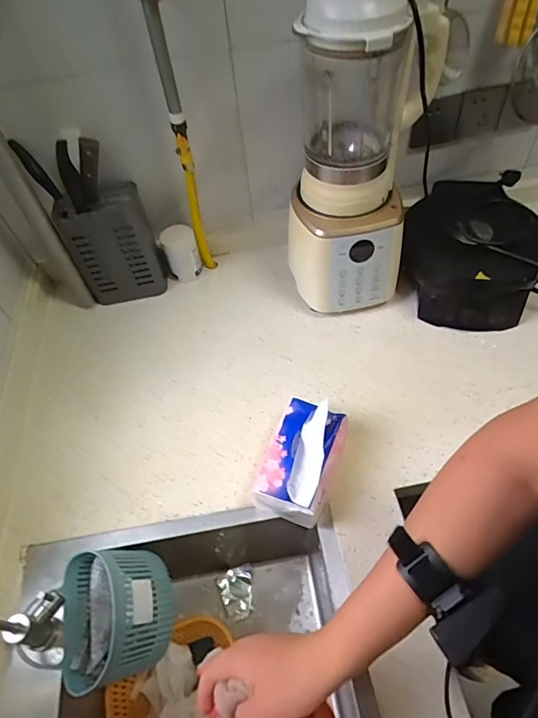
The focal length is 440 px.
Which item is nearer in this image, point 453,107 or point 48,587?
point 48,587

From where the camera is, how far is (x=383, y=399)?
74.3 cm

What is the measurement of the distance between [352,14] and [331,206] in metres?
0.260

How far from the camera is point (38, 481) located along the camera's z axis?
2.246 feet

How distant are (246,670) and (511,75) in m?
0.996

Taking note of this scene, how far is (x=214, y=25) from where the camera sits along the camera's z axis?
0.627m

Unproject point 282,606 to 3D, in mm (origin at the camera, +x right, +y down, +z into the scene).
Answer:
(23, 429, 755)

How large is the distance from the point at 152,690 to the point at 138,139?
2.923 feet

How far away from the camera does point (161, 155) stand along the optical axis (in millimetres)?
751

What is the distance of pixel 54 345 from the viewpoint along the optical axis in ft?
2.754

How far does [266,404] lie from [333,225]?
1.053 ft

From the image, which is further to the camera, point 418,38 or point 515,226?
point 515,226

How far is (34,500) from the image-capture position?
0.668 meters

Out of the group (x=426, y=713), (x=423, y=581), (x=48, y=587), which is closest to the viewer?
(x=423, y=581)

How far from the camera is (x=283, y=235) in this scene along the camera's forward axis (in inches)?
36.48

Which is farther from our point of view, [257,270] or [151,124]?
[257,270]

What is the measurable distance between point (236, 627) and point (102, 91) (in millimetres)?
893

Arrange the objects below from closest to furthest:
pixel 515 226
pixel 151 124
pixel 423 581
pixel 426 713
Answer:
pixel 423 581
pixel 426 713
pixel 151 124
pixel 515 226

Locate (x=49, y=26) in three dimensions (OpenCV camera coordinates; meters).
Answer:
(-0.304, -0.460, 0.603)

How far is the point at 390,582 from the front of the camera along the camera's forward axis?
37.8cm

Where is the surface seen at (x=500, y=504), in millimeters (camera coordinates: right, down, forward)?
(190, 120, 358)

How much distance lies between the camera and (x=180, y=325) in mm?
857

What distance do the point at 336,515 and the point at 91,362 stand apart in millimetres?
526
